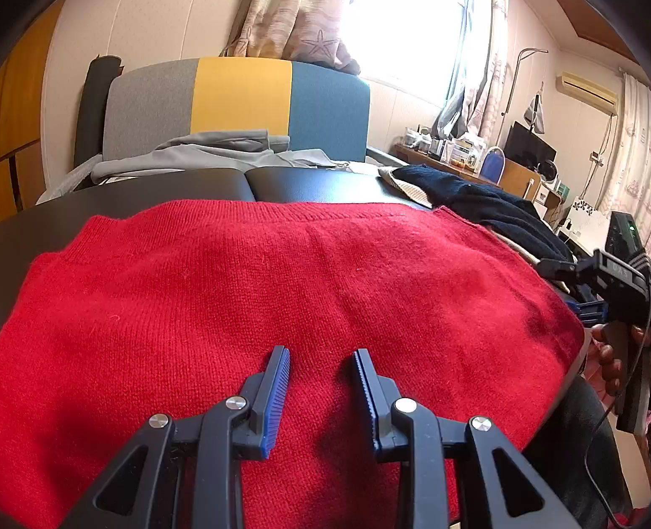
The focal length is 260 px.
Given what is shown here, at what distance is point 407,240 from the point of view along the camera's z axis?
0.208 metres

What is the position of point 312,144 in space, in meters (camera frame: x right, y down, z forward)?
(-0.053, -0.511, 1.015)

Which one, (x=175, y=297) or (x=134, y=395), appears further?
(x=175, y=297)

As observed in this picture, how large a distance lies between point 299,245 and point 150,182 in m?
0.380

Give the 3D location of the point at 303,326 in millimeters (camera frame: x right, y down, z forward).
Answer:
(-11, 32, 130)

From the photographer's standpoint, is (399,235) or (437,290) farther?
(399,235)

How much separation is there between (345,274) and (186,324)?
100 millimetres

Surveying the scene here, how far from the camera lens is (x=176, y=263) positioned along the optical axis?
140 mm

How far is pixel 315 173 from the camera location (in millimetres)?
504

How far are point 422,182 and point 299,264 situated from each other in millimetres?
453

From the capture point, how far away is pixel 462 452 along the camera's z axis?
0.058 m

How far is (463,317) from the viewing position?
0.154 m

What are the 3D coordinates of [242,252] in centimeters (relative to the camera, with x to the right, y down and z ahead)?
(-5.0, -0.8, 15.2)

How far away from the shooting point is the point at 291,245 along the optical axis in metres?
0.171

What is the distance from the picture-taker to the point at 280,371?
9.6 centimetres

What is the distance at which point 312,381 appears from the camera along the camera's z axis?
0.110 meters

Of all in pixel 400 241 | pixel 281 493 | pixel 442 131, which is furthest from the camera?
pixel 442 131

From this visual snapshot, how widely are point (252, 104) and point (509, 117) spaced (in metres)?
2.039

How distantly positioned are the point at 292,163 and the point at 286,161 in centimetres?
3.2

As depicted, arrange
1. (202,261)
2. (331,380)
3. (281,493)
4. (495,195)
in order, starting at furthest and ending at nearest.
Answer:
(495,195), (202,261), (331,380), (281,493)

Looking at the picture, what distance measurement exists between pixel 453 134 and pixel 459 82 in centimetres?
43.8

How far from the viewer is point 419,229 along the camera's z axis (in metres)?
0.229

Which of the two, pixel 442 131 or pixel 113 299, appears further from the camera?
pixel 442 131
